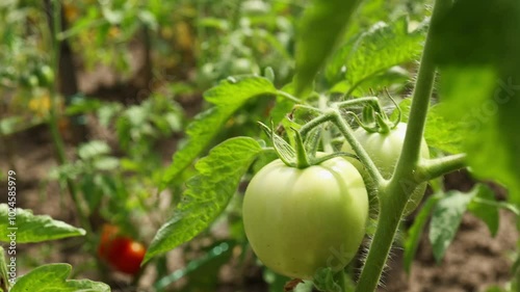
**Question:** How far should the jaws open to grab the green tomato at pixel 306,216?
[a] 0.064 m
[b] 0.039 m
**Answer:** a

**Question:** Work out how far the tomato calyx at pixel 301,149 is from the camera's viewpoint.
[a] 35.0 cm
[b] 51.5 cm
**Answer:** b

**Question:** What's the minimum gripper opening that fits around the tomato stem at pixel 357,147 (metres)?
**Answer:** 0.004 m

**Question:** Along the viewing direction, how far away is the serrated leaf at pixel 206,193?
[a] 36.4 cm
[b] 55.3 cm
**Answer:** b

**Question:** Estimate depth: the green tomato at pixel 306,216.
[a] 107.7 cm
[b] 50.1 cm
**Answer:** b

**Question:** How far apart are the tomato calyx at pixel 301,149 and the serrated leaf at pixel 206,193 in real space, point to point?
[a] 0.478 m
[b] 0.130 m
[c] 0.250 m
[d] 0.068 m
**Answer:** d

